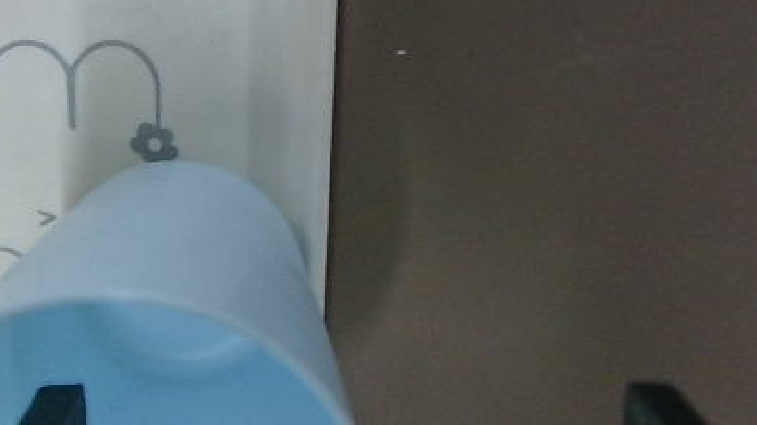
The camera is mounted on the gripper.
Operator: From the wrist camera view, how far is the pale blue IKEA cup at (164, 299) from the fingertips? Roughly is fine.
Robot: 5 centimeters.
